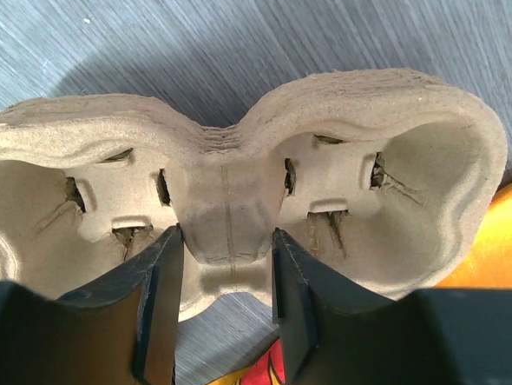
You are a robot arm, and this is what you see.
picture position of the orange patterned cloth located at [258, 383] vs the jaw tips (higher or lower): Lower
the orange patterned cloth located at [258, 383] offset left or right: Right 2.0 cm
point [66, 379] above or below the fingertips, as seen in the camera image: Below
